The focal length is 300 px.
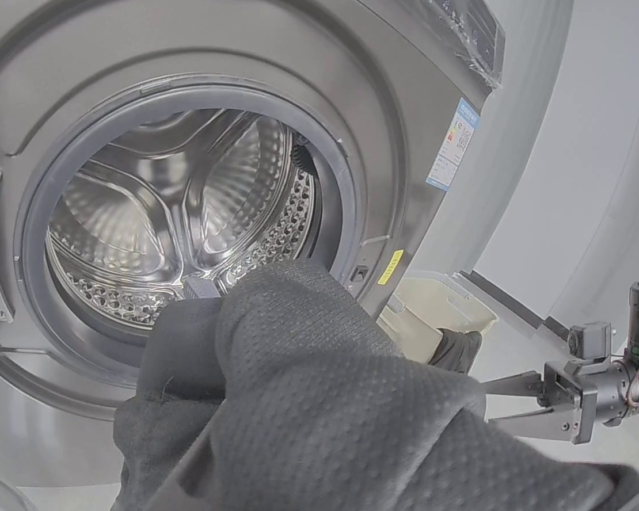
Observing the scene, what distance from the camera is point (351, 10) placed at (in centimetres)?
18.5

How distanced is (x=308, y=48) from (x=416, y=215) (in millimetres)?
254

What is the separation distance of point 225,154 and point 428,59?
1.209ft

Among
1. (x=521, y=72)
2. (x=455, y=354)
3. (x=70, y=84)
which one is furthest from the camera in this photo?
(x=521, y=72)

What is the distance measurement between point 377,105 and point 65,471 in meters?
0.618

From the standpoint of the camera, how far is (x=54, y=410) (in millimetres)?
218

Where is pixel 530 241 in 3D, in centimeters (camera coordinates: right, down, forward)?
(161.1, -7.7, 206.5)

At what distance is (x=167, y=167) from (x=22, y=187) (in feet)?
1.090

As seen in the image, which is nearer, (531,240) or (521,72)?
(521,72)

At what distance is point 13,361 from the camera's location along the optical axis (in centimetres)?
17.8

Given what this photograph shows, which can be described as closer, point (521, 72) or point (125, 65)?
point (125, 65)

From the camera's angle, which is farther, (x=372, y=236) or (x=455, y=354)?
(x=455, y=354)

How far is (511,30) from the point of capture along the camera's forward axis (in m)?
1.193

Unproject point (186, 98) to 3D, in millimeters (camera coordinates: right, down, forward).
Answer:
(-84, -101, 163)

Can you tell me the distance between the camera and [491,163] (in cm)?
173.6

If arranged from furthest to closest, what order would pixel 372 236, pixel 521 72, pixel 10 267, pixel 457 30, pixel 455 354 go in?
pixel 521 72 → pixel 455 354 → pixel 372 236 → pixel 457 30 → pixel 10 267

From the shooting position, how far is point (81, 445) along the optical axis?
0.878ft

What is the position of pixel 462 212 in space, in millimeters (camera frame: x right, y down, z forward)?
(902, -257, 1801)

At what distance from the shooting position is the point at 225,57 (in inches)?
6.61

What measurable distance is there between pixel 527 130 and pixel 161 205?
7.887 feet

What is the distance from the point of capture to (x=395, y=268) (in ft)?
1.396

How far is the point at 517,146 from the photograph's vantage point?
184.6cm

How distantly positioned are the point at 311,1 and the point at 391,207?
0.237 meters
